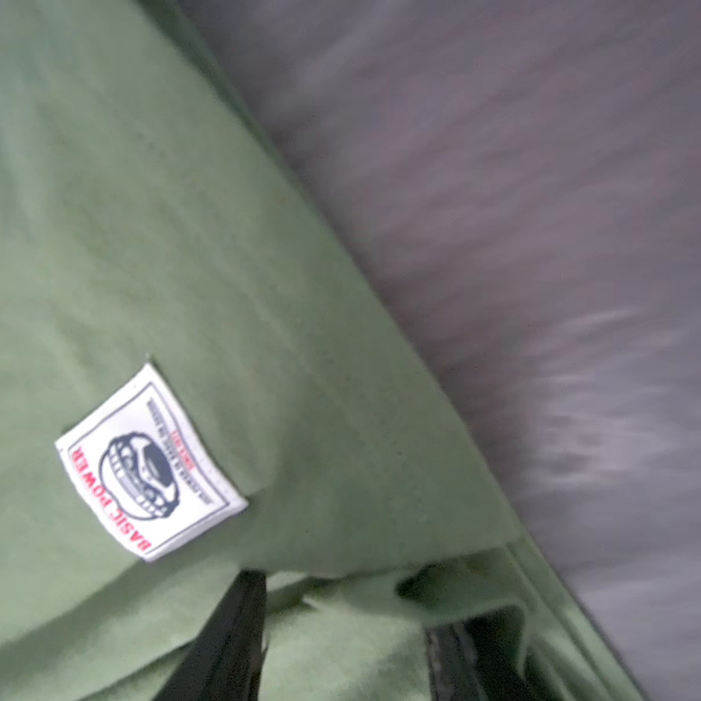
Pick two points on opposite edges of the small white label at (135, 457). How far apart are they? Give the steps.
Real size: about 3.8 cm
Edges: (100, 406), (190, 539)
Size in pixels = sqrt((190 - 100)^2 + (539 - 406)^2) = 161 px
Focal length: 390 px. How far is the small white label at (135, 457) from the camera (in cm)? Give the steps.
Distance from the camera = focal length * real size / size in pixels = 390 * 3.8 / 161 = 9.2 cm
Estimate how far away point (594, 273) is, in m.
0.071
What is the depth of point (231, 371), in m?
0.085
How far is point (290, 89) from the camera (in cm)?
7.5
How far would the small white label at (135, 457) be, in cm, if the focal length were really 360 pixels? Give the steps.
Distance from the camera = focal length * real size / size in pixels = 360 * 3.8 / 161 = 8.5 cm
